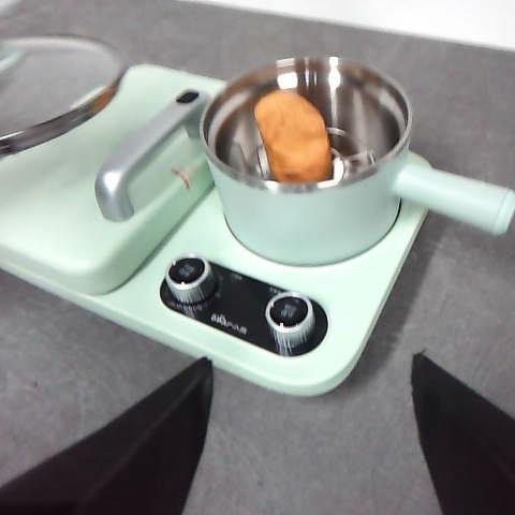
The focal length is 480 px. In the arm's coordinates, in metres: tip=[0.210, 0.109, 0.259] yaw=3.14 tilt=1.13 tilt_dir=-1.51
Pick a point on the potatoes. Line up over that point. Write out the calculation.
Potatoes: pixel (293, 134)
Going straight down, the gripper lands: below the picture
Offset right in the picture ≈ -0.023 m
Offset up in the picture ≈ 0.244 m
Picture right, in the arm's axes = (cos(yaw), sin(yaw)) = (cos(3.14), sin(3.14)) = (-1.000, 0.002)
Picture up, in the arm's axes = (-sin(yaw), cos(yaw)) = (-0.002, -1.000)
Move = offset right * picture right + offset up * picture up = -0.023 * (-1.000, 0.002) + 0.244 * (-0.002, -1.000) = (0.023, -0.244) m
Target = tip + move = (0.210, 0.109) + (0.023, -0.244) = (0.233, -0.135) m
Length of the move = sqrt(0.023^2 + (-0.244)^2) = 0.245 m
Already lined up (within 0.02 m)? 0.245 >= 0.02, so no
